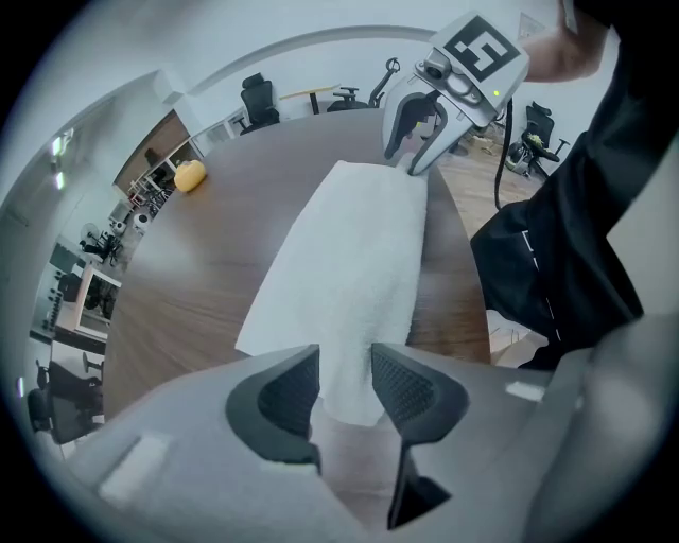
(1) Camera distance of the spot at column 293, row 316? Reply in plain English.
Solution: From the lens, the spot at column 293, row 316 is about 0.144 m away.
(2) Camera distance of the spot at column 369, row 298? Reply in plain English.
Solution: From the lens, the spot at column 369, row 298 is about 0.139 m away.
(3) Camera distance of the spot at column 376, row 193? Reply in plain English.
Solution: From the lens, the spot at column 376, row 193 is about 0.194 m away.
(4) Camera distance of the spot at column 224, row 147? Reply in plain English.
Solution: From the lens, the spot at column 224, row 147 is about 0.466 m away.
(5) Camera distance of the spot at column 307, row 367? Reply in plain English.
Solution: From the lens, the spot at column 307, row 367 is about 0.087 m away.
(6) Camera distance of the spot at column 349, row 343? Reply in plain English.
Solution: From the lens, the spot at column 349, row 343 is about 0.126 m away.
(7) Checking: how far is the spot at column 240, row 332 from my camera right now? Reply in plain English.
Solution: The spot at column 240, row 332 sits 0.143 m from the camera.
